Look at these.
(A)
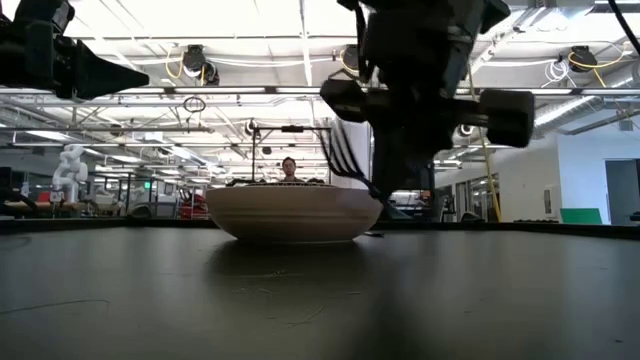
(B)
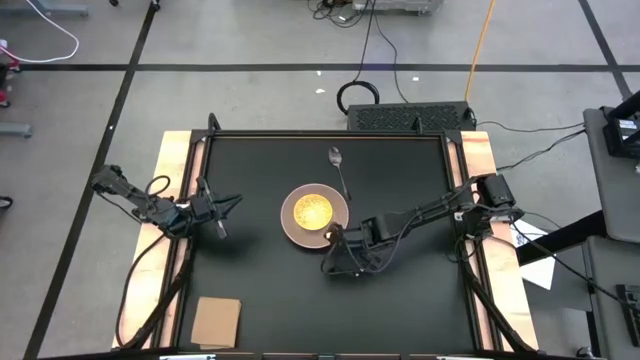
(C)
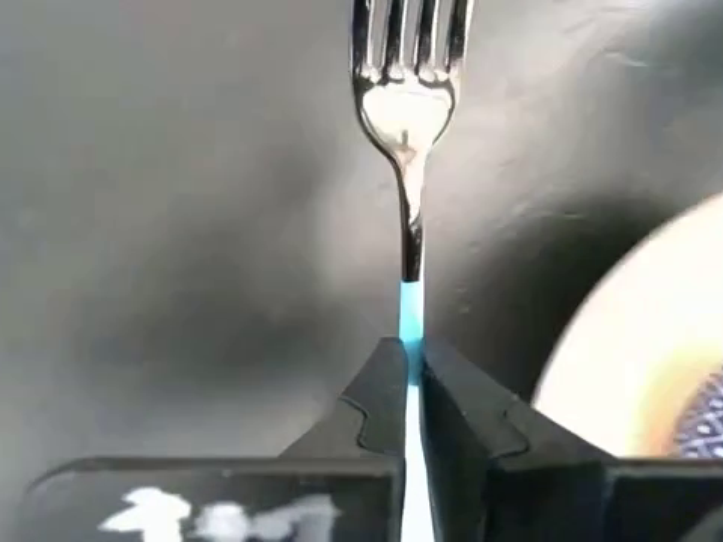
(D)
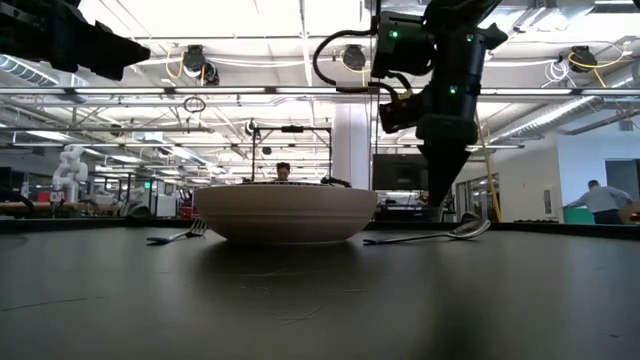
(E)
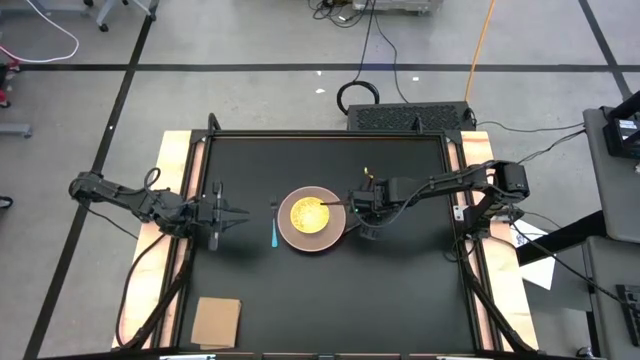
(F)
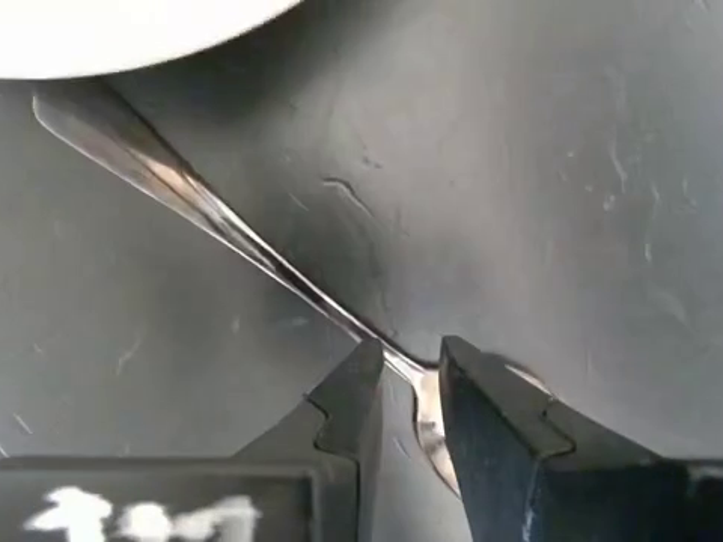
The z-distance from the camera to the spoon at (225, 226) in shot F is 14.6 centimeters.
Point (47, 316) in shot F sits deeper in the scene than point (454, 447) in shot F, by 5.2 centimeters.
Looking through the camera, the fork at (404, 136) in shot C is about 9.5 centimeters away.
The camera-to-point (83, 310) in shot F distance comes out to 14.5 centimeters.
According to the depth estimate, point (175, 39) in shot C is 13.9 centimeters from the camera.
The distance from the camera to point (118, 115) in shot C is 13.6 centimeters.
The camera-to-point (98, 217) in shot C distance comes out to 13.6 centimeters.
